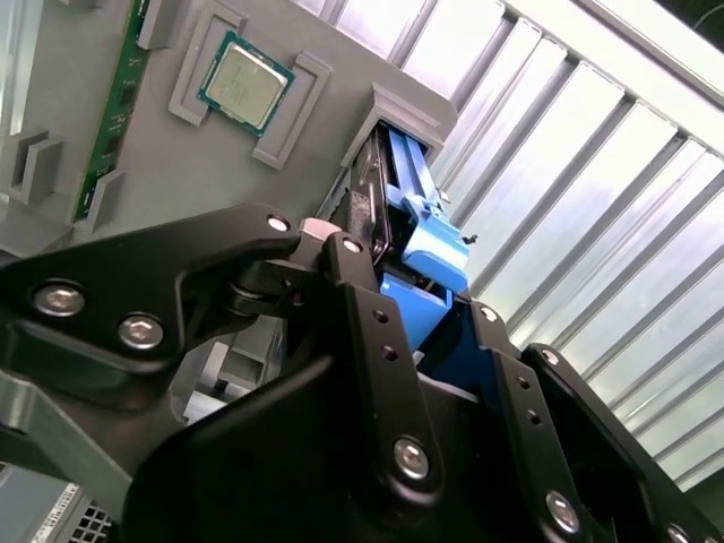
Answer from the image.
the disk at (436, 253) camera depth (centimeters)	11
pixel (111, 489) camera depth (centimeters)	6
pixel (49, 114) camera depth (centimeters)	24
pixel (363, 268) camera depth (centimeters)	11
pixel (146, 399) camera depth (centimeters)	7
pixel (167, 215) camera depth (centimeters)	27
